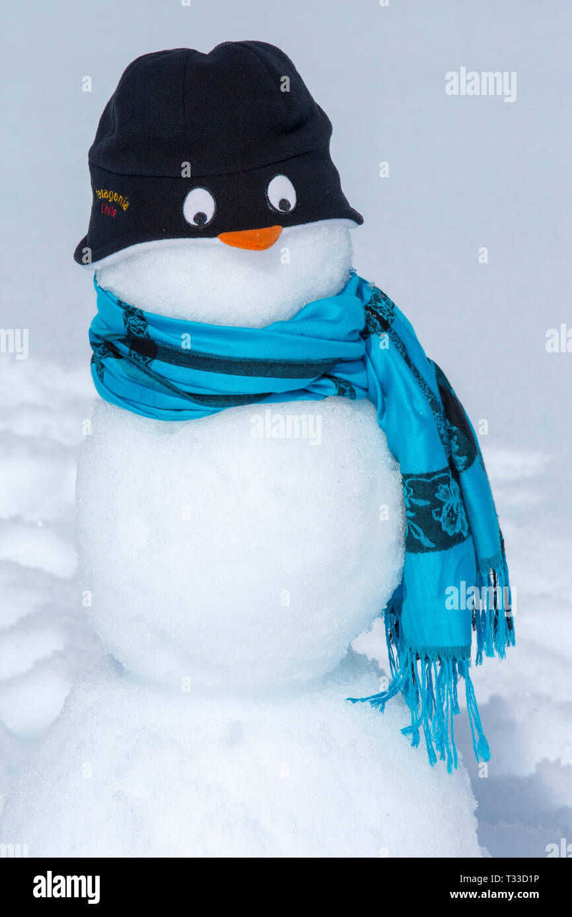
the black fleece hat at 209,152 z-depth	1.4 m
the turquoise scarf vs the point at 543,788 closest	the turquoise scarf
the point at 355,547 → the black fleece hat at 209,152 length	0.4 m
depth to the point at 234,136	1.4 m
